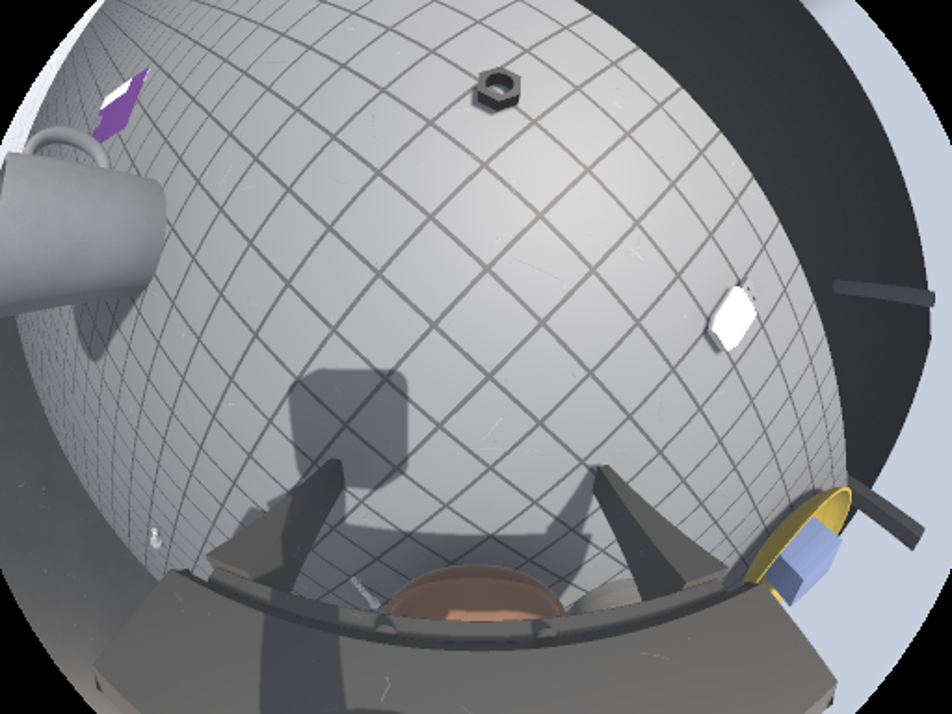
How far are you from the nut? Measure from the fingertips. -> 16.4 centimetres
How far are you from the plug? Measure from the fingertips. -> 13.5 centimetres
How far are you from the bowl at (475,595)? Measure from the fingertips. -> 8.2 centimetres
How far are you from point (285,330)? Measure from the fingertips. -> 9.9 centimetres
How far are you from point (573,86)? Measure from the fingertips. -> 17.2 centimetres
